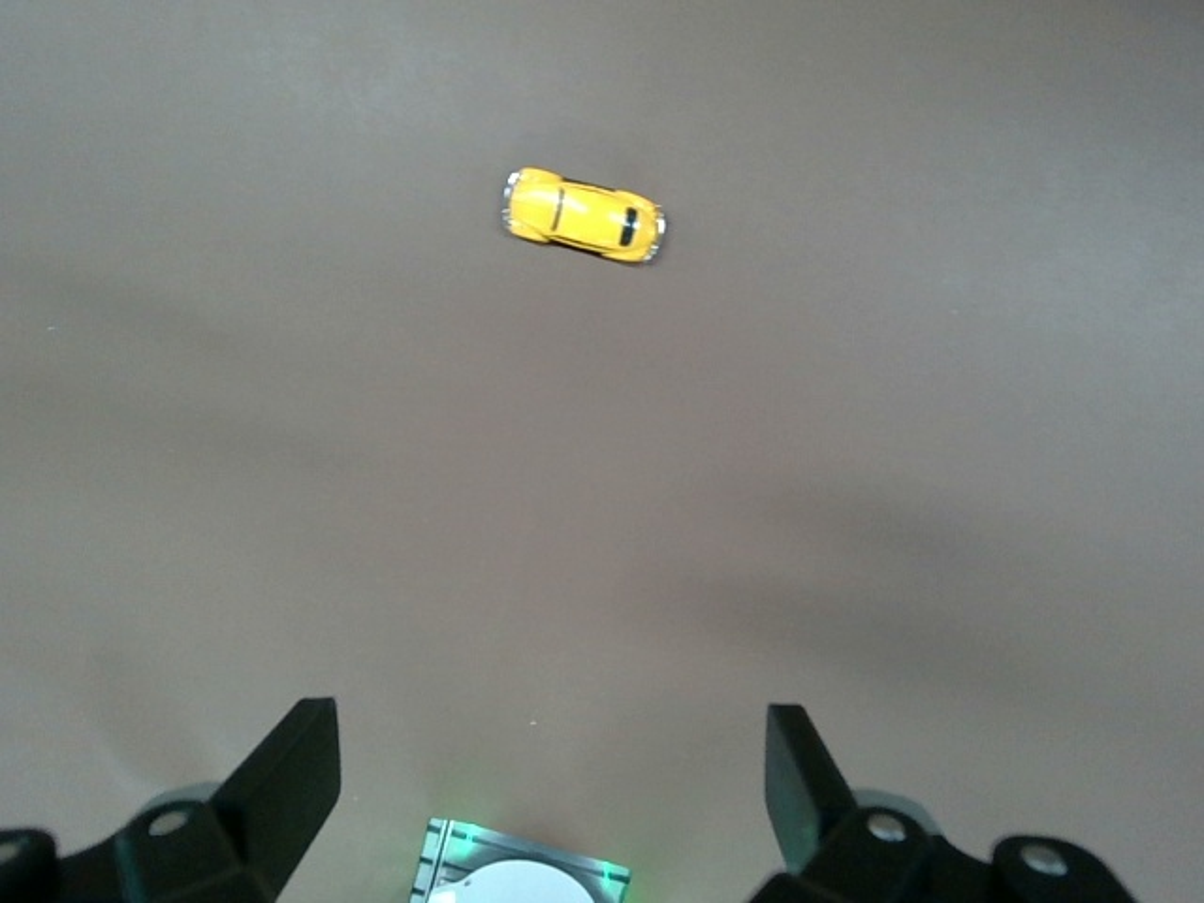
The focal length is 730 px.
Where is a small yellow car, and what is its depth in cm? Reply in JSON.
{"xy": [586, 215], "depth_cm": 49.6}
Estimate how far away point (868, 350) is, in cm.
53.7
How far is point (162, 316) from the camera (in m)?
0.566
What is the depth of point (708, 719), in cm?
63.0
